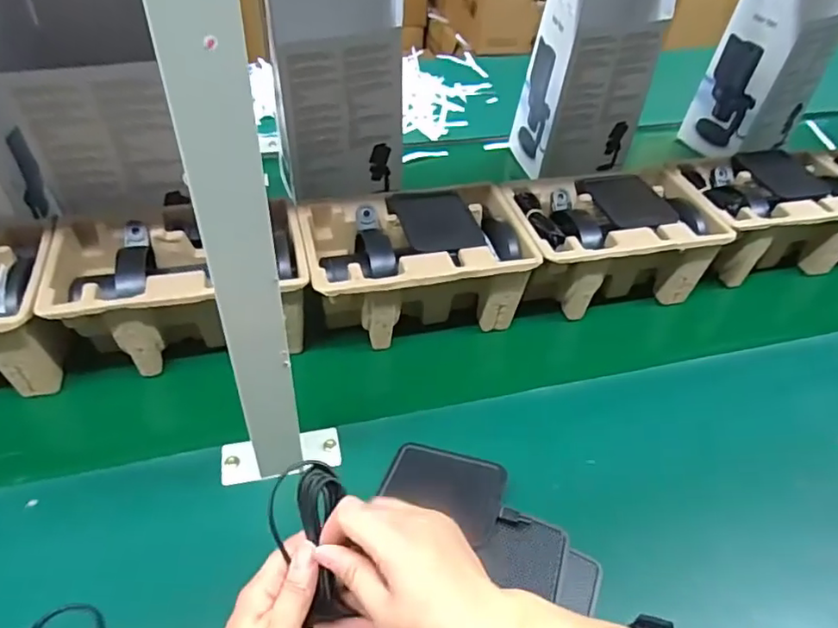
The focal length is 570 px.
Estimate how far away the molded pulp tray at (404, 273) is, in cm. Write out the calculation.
Edges: (310, 282), (535, 245)
Real size ≈ 25.1 cm
Apparent size = √((535 - 310)² + (282 - 245)²) = 228 px
Distance from the camera = focal length × real size / apparent size = 570 × 25.1 / 228 = 62.8 cm
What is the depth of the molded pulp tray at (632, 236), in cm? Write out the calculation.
Edges: (539, 250), (735, 233)
Real size ≈ 23.5 cm
Apparent size = √((735 - 539)² + (250 - 233)²) = 197 px
Distance from the camera = focal length × real size / apparent size = 570 × 23.5 / 197 = 68.0 cm
